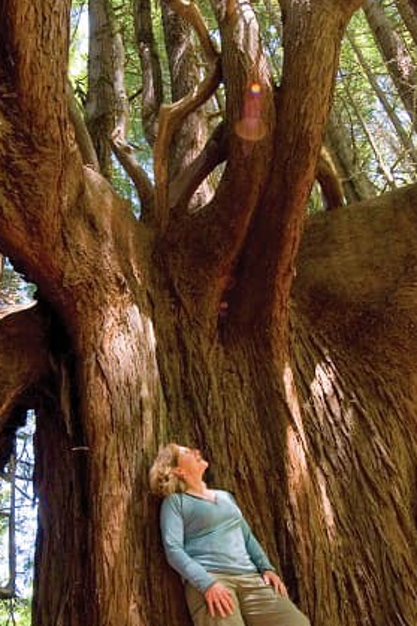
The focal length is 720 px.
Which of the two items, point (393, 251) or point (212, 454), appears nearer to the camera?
point (212, 454)

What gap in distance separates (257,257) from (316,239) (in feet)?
2.58

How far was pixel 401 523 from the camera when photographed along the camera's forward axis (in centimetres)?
394

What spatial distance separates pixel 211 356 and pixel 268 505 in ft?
3.19

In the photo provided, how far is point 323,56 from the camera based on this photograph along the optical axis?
432 cm

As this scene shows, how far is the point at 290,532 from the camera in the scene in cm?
368

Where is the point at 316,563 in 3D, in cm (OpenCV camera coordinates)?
(56, 131, 358)

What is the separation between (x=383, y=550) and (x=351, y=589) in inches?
12.2

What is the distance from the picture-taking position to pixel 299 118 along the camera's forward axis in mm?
4233

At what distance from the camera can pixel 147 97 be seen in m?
6.20

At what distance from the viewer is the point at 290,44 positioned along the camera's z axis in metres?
4.46

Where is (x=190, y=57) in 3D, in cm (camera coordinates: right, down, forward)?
(-15, -213, 644)

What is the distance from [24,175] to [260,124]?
1.37 metres

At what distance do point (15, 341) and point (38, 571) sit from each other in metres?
1.30

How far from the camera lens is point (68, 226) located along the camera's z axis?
12.9 ft

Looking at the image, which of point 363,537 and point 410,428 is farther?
point 410,428

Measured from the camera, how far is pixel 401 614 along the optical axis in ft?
11.5

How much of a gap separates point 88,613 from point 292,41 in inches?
134

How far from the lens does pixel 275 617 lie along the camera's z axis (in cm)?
319

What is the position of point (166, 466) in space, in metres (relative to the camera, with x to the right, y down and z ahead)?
(-0.20, 0.74, 3.35)
